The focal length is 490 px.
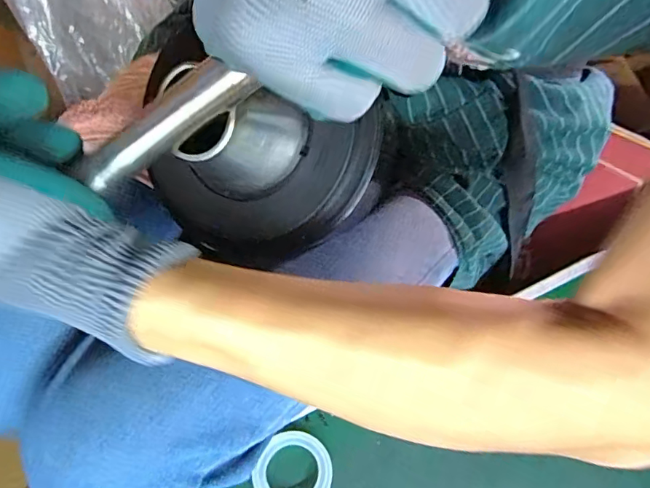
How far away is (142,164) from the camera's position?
20.2 centimetres

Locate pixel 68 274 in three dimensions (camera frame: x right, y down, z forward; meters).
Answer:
(-0.098, 0.012, 0.181)

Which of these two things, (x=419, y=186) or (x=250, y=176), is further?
(x=419, y=186)

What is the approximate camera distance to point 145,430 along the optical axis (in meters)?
0.227

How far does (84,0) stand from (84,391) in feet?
1.439

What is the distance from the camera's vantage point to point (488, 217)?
0.365 metres

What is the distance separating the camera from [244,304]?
0.190 m

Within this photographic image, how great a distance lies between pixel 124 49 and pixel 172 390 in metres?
0.416

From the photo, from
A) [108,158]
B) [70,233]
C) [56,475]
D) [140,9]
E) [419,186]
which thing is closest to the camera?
[70,233]

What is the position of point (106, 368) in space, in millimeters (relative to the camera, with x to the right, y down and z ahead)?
(-114, 65, 242)

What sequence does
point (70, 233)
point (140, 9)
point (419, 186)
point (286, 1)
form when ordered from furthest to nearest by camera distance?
point (140, 9), point (419, 186), point (70, 233), point (286, 1)

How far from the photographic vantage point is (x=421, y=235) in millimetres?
342

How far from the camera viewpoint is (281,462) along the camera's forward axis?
353 millimetres

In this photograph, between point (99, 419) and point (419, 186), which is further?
point (419, 186)

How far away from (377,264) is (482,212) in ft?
0.316

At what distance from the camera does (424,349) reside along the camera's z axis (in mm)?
176

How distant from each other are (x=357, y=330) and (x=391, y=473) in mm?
225

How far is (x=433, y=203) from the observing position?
0.350m

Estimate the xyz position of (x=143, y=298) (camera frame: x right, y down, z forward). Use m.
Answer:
(-0.070, 0.022, 0.183)

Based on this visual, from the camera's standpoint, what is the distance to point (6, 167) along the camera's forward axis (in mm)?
167

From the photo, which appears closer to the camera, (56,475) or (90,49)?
(56,475)

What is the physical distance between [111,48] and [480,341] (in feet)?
1.672

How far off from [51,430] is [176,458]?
65mm
